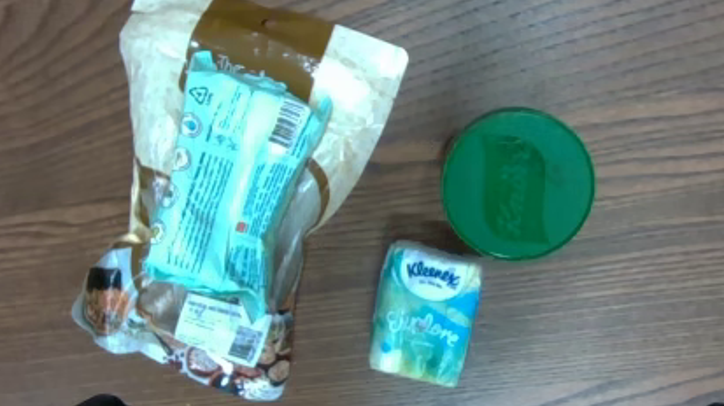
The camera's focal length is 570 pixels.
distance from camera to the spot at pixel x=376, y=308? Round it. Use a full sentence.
The spot at pixel x=376, y=308 is at a depth of 33cm.
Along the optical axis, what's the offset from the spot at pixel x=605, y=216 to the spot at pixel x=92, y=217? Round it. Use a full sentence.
Subtracting the depth of the spot at pixel x=605, y=216 from that of the spot at pixel x=92, y=217 gives 6cm.
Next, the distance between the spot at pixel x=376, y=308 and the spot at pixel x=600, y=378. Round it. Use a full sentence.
The segment joining the spot at pixel x=376, y=308 and the spot at pixel x=600, y=378 has a length of 14cm.
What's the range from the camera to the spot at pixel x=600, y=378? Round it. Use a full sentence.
The spot at pixel x=600, y=378 has a depth from the camera of 33cm.
